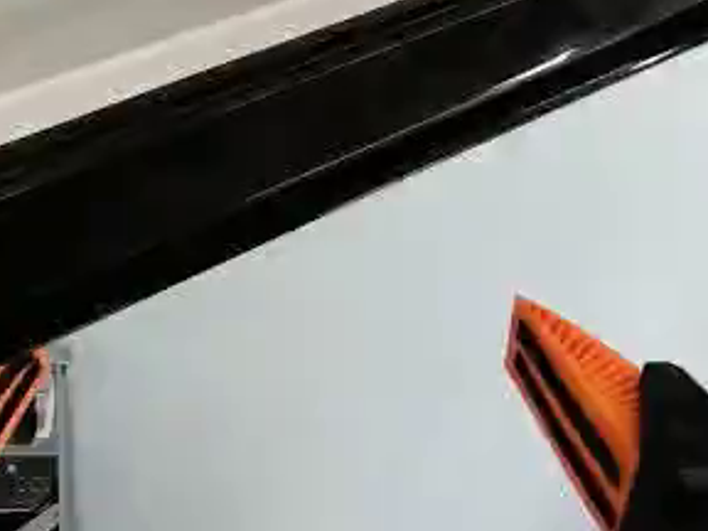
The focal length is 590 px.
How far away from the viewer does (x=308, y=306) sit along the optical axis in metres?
1.050

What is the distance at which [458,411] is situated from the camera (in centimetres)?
128.7

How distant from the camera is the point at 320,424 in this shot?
1.133 m

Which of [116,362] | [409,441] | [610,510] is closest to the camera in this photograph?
[610,510]

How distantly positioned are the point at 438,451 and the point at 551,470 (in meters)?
0.336

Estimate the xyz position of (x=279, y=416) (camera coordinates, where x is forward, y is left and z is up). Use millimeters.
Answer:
(1084, 139, -268)

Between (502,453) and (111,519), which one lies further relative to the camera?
(502,453)

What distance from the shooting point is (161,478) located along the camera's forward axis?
1004mm

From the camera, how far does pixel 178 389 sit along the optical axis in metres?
0.974

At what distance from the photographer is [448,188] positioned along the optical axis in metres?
1.124

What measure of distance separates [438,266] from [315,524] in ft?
1.787

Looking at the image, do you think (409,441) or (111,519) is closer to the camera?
(111,519)

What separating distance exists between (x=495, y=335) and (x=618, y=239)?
1.191ft

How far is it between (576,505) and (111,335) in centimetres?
118.1

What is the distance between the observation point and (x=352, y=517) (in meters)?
1.231

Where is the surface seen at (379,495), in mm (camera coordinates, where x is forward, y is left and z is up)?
(1249, -42, -450)

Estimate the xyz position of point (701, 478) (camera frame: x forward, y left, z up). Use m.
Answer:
(0.131, -0.067, -0.041)

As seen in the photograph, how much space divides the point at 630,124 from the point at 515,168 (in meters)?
0.311

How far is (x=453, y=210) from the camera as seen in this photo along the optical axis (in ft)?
3.747

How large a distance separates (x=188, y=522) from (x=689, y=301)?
1242mm

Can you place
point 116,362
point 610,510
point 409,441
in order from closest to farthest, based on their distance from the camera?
point 610,510
point 116,362
point 409,441

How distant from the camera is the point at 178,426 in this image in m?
0.994
